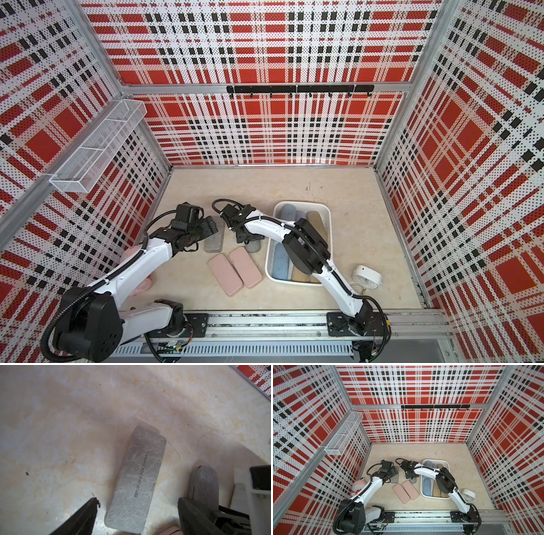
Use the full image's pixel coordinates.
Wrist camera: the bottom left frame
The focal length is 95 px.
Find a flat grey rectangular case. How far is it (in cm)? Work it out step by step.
Location: (137, 477)
Opposite edges: (118, 474), (155, 486)
Apparent size = sqrt((155 - 118)^2 + (486 - 474)^2) = 39 px
Actual size: about 6.5 cm
Distance from the camera = focal length * actual size / apparent size = 95 * 6.5 / 39 = 15.8 cm
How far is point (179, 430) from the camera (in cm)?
22.9
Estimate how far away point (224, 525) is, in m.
0.124
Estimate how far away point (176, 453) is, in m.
0.220
